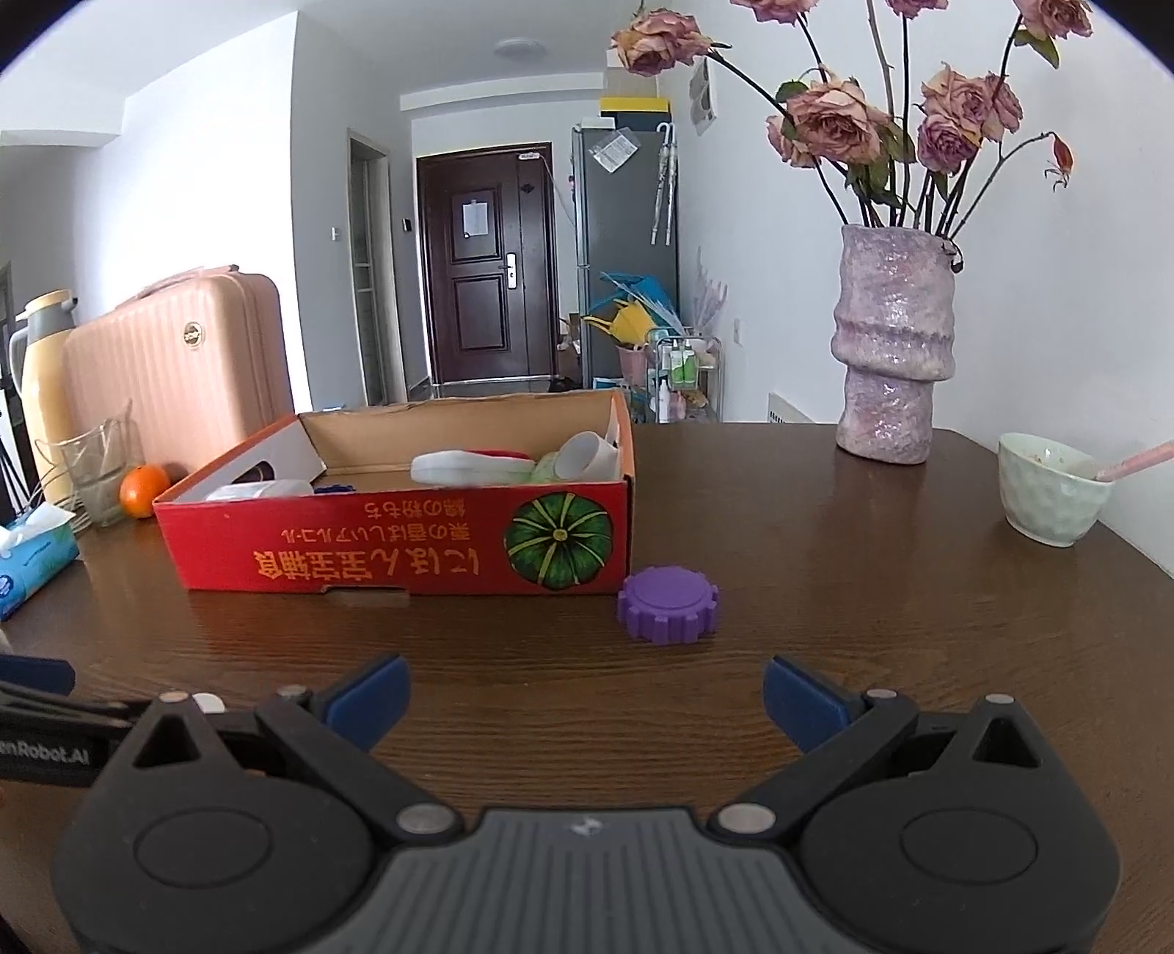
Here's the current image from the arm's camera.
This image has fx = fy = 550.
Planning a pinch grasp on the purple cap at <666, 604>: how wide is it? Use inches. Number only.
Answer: 2
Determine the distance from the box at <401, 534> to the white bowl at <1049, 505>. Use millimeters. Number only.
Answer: 468
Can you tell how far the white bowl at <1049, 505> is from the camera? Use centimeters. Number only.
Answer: 32
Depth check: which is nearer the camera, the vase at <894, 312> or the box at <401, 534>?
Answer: box
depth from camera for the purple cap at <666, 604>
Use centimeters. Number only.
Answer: 28
